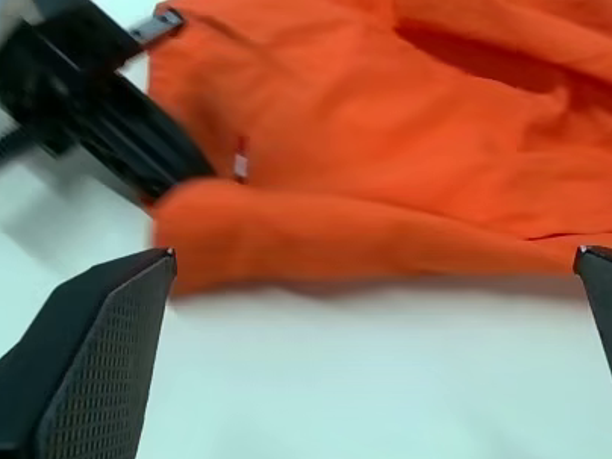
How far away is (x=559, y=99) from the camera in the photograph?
0.295 metres

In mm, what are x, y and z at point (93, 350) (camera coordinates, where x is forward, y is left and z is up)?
(69, 24, -14)

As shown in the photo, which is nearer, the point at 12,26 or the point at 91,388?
the point at 91,388

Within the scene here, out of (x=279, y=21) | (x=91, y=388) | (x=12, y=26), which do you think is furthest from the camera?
(x=279, y=21)

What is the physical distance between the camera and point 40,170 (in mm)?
273

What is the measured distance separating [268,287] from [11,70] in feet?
0.425

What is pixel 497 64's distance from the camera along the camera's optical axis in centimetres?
31.5

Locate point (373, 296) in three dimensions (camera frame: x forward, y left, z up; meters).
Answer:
(0.226, -0.025, -0.025)

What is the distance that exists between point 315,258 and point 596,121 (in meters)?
0.167

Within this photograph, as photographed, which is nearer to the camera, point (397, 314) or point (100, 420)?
point (100, 420)

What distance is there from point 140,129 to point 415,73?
0.146 meters

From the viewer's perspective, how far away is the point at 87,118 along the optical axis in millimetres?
235

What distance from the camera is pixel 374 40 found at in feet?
1.045

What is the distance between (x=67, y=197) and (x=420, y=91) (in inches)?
6.88

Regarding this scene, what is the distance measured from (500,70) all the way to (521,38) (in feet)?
0.063

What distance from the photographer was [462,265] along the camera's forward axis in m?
0.228

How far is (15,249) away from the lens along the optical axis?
0.245m

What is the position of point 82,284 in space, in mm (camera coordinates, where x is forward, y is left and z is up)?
(79, 29, -7)

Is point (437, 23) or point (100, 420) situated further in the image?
point (437, 23)

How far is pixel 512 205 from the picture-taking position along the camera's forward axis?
255 mm

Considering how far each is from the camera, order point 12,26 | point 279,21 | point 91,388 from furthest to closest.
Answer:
point 279,21 > point 12,26 > point 91,388

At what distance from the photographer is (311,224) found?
220mm
